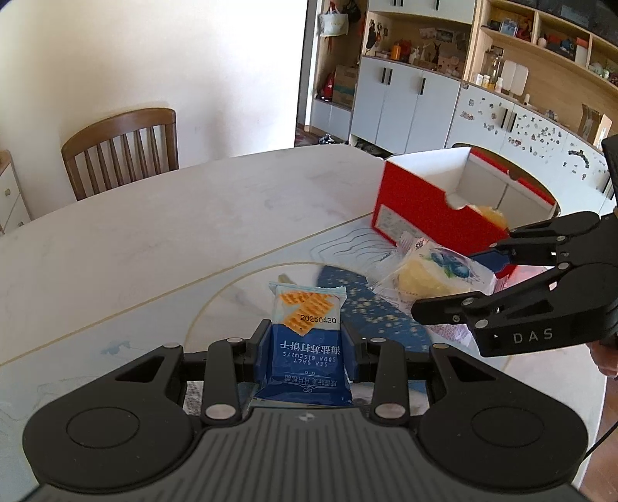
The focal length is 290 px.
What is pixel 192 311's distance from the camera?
10.79 inches

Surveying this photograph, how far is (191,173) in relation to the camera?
1.619ft

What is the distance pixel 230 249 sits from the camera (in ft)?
1.149

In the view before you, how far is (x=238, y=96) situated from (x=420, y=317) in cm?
119.2

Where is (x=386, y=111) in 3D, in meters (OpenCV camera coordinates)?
(0.677, -1.217, 2.144)

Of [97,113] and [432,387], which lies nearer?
[432,387]

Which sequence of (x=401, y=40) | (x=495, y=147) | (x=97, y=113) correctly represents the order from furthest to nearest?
(x=401, y=40) > (x=495, y=147) > (x=97, y=113)

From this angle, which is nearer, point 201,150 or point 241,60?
point 241,60

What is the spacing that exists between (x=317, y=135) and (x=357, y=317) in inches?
116.62

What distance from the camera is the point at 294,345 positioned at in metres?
0.139

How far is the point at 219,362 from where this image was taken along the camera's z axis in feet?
0.283

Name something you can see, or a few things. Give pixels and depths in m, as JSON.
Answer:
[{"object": "soda cracker packet", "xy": [306, 328], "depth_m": 0.148}]

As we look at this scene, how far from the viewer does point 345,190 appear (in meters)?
0.491

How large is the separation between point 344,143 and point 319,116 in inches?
18.86

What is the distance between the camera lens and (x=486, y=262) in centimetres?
19.3

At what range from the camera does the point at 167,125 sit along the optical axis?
2.949 feet

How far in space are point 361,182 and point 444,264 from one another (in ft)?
1.211

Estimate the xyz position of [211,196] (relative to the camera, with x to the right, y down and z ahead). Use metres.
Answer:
(-0.152, -0.096, 0.437)
